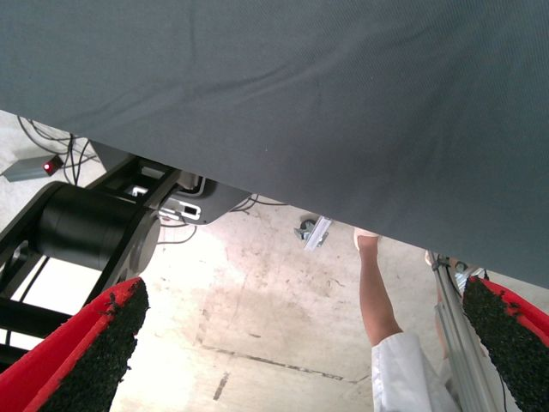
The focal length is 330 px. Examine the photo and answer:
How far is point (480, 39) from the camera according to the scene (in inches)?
6.67

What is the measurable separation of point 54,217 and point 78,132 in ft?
1.066

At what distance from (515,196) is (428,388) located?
2.507 ft

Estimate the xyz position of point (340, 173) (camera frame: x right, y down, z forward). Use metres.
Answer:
(0.043, -0.027, 0.230)

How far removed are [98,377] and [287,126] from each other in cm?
17.3

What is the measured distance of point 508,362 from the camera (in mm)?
78

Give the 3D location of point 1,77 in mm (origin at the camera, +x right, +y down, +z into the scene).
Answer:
(-175, -86, 208)

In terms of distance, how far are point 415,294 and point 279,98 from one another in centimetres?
183.7

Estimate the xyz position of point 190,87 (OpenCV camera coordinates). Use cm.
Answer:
(-5.3, -7.6, 20.1)

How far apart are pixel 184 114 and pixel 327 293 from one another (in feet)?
5.433

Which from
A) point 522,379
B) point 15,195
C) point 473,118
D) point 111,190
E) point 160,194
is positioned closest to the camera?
point 522,379

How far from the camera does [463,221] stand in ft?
0.800

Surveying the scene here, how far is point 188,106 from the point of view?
0.209 meters

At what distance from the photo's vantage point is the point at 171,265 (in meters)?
1.723

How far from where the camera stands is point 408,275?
1699mm

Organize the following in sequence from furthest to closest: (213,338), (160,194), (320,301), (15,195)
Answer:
1. (213,338)
2. (320,301)
3. (15,195)
4. (160,194)

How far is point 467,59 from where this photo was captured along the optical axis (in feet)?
0.577

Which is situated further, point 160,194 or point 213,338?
point 213,338

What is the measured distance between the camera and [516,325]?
0.076 metres

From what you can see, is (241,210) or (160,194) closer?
(160,194)

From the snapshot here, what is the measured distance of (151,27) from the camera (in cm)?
18.1

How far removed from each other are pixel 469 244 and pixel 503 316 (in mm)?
200

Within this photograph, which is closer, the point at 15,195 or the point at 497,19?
the point at 497,19
